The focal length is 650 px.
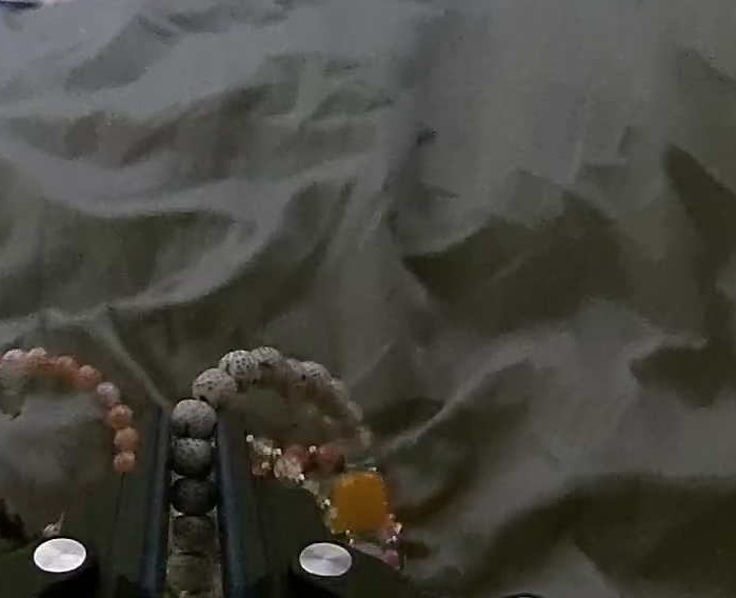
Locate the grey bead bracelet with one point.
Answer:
(193,454)

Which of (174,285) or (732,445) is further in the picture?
(174,285)

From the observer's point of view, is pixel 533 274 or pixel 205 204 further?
pixel 205 204

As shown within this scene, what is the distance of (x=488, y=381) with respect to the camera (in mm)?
175

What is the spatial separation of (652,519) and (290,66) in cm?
20.9

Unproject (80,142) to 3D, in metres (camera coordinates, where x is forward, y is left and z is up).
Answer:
(0.253, 0.121, 0.068)

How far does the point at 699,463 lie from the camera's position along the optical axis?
148 millimetres

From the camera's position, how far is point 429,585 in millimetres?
150

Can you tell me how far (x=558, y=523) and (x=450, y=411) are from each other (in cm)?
4.3

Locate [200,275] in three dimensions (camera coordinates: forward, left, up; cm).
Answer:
(20.2, 5.3, 0.8)

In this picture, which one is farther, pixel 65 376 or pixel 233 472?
pixel 65 376

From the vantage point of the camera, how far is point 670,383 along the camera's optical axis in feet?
0.56

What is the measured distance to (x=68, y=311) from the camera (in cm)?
20.8

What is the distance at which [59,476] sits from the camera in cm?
17.0

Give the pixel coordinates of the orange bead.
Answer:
(354,500)

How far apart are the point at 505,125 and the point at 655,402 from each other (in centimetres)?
11.2

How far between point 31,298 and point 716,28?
1.038ft

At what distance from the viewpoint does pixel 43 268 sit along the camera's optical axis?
21.7 centimetres

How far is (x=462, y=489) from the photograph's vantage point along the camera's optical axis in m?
0.16
